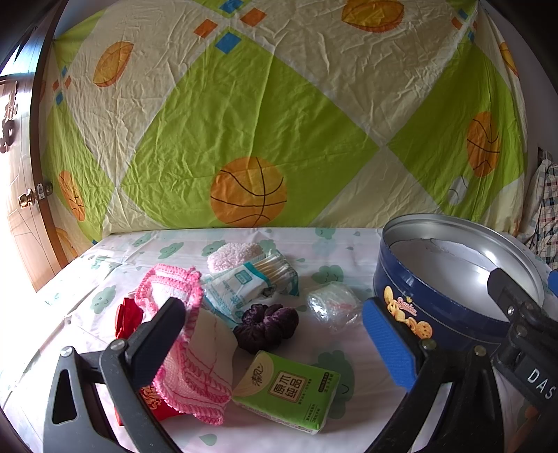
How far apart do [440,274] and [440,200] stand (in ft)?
0.684

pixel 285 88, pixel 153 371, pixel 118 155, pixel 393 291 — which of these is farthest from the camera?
pixel 118 155

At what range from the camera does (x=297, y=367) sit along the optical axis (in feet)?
0.457

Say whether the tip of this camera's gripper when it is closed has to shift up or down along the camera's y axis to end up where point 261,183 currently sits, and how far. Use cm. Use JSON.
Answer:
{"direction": "up", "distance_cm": 13.2}

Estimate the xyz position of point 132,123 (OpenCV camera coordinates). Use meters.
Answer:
(-0.291, -0.239, 0.325)

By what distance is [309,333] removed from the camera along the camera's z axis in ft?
0.654

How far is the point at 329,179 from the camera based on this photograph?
0.365 meters

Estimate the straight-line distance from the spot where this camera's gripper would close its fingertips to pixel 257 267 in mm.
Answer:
115

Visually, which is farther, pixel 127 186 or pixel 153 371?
pixel 127 186

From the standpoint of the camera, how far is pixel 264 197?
388 mm

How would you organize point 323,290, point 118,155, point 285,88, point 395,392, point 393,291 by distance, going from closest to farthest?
point 395,392, point 393,291, point 323,290, point 285,88, point 118,155

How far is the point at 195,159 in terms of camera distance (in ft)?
1.168

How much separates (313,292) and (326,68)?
1.132ft

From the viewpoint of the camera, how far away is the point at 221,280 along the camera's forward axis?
0.730 feet

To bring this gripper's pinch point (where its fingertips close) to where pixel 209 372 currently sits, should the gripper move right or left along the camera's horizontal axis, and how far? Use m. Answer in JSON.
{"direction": "left", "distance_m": 0.041}

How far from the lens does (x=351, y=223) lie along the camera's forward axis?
0.418 m

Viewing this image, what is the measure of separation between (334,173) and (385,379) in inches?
12.82

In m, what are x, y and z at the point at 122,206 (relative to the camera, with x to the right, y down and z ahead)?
(-0.365, -0.077, 0.424)

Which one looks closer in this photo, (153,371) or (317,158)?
(153,371)

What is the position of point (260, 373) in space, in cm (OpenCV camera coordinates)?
(-0.9, 10.1, 13.6)

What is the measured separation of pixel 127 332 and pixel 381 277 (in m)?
0.275

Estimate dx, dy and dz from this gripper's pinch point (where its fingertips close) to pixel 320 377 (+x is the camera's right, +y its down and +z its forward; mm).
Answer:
(35, 66, -2)

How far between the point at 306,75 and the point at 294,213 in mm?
261

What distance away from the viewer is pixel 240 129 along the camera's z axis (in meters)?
0.325

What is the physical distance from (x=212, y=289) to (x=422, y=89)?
47.2 cm

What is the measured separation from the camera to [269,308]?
205 millimetres

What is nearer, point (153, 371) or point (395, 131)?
point (153, 371)
